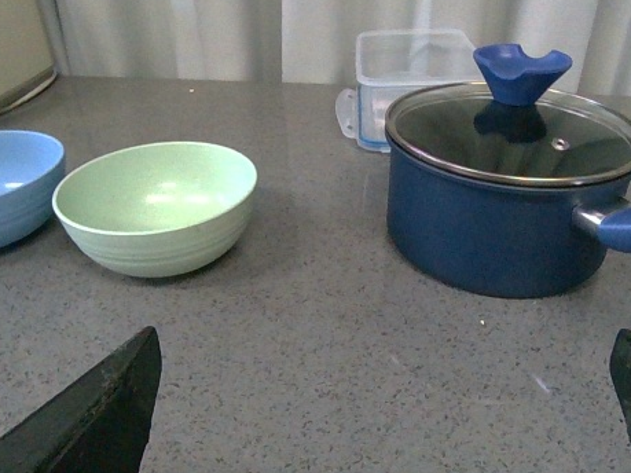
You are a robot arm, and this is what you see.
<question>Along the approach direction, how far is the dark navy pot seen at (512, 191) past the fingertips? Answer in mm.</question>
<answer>Roughly 194mm</answer>
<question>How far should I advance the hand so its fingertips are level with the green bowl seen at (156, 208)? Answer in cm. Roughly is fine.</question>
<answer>Roughly 29cm</answer>
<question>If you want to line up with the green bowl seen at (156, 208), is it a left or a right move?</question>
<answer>Left</answer>
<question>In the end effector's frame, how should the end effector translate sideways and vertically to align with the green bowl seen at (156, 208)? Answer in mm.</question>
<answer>Left by 144mm; down by 134mm</answer>
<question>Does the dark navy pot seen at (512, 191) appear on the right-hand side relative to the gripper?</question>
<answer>Yes</answer>
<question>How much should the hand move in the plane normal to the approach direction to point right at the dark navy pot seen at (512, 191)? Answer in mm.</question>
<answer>Right by 92mm; down by 68mm</answer>
